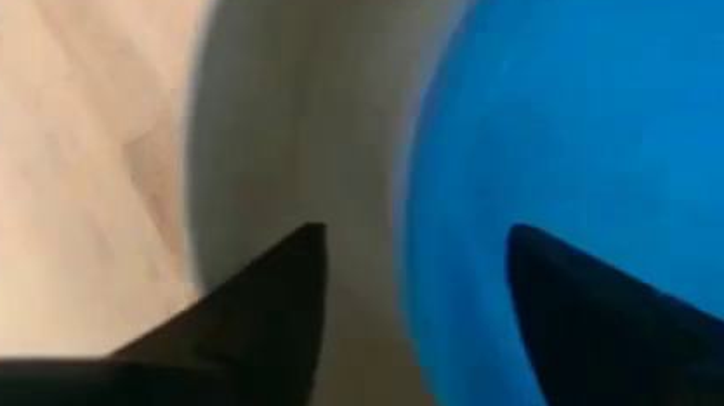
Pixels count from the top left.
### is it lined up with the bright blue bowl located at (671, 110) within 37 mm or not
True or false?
false

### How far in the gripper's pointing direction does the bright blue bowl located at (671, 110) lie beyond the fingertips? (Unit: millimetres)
40 mm

